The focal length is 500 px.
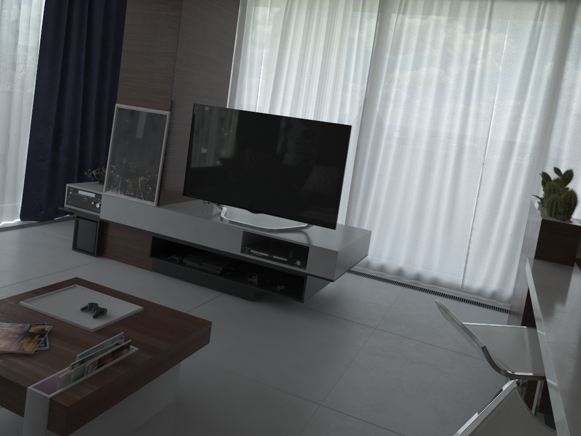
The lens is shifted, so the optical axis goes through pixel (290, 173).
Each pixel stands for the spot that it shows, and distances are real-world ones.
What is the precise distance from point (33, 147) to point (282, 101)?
236 cm

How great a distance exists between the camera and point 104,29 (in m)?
5.16

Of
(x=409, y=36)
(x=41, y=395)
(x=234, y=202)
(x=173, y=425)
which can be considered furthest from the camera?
(x=409, y=36)

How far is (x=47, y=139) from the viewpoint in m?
4.69

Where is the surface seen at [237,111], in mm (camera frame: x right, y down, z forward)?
(-381, -443, 3599)

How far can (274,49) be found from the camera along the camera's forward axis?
16.3 ft

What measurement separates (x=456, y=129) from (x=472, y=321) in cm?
160

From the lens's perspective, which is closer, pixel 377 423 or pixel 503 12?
pixel 377 423

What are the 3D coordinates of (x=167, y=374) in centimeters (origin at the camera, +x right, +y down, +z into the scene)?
(-51, 84, 209)

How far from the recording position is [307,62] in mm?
4841

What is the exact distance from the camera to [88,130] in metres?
5.12

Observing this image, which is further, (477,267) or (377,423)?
(477,267)

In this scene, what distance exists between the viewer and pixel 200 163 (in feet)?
12.3

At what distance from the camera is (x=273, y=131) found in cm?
349

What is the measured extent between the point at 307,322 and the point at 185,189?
1361 millimetres

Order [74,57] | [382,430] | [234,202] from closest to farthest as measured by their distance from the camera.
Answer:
[382,430] → [234,202] → [74,57]

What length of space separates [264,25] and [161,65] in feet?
5.33

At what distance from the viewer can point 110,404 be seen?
1662mm

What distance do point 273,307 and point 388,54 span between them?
2492mm

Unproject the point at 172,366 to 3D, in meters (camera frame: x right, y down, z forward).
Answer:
(-0.47, 0.76, 1.98)

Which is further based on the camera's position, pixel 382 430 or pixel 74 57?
pixel 74 57

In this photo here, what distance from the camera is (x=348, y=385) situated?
8.25ft

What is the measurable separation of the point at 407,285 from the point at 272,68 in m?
2.42
